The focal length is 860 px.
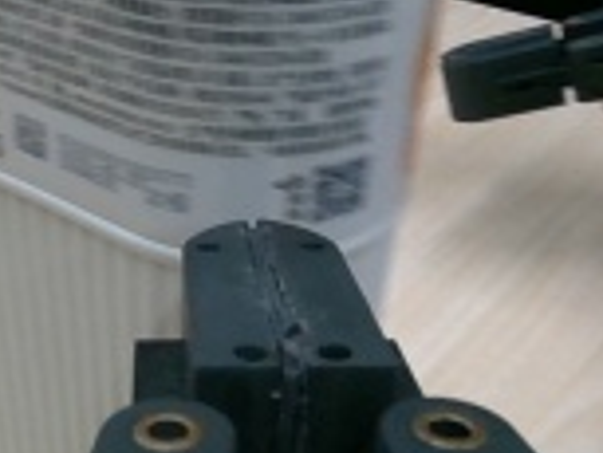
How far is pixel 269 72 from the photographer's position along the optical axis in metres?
0.13

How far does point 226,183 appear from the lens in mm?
137

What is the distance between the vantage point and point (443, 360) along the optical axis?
1.021 ft

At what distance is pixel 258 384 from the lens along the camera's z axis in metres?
0.08

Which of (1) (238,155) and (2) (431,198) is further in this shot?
(2) (431,198)

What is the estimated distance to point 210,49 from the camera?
0.13m

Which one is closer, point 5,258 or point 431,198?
point 5,258

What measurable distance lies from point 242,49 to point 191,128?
15mm

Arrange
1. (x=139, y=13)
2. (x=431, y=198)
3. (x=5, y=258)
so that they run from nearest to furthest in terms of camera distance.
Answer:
1. (x=139, y=13)
2. (x=5, y=258)
3. (x=431, y=198)

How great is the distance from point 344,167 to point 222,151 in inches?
0.86

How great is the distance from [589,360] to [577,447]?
45mm

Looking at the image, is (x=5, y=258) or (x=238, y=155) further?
(x=5, y=258)

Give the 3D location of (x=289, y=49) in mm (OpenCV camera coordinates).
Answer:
(-2, -27, 129)

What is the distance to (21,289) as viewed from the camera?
0.551 feet

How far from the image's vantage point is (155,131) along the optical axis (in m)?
0.13

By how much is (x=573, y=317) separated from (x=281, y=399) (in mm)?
278

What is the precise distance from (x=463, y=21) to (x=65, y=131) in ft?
1.47

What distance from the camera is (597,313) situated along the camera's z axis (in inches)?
13.44

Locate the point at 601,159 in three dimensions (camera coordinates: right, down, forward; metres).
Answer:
(0.147, -0.033, 0.451)

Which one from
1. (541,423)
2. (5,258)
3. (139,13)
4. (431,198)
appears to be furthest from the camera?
(431,198)

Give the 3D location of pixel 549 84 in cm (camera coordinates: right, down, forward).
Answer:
(9.0, -5.2, 33.1)

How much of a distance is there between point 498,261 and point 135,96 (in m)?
0.26

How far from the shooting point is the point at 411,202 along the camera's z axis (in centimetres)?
40.1
